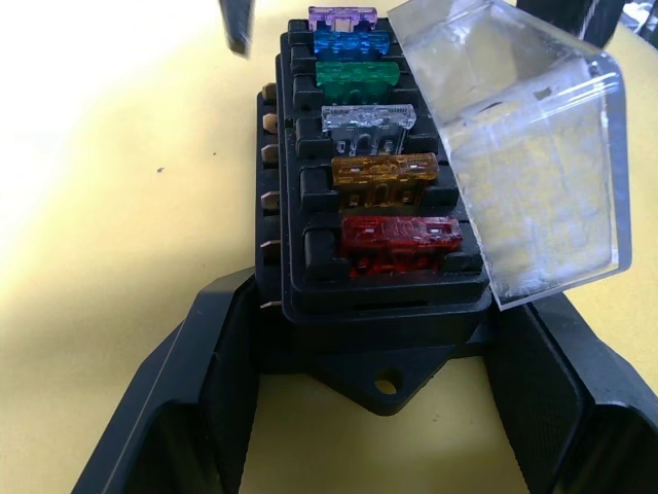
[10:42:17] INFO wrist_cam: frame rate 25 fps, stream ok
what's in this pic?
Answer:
A black holder with a row of colored blade fuses and a clear cover tilted off to the side, sitting on a yellowish surface near black gripper parts.
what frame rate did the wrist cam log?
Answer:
25 fps
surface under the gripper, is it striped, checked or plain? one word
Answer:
Plain
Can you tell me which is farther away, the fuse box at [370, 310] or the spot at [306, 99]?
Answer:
Farther: the spot at [306, 99]
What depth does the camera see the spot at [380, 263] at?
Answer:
0.073 meters from the camera.
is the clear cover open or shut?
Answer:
It's open, tilted off to the right.
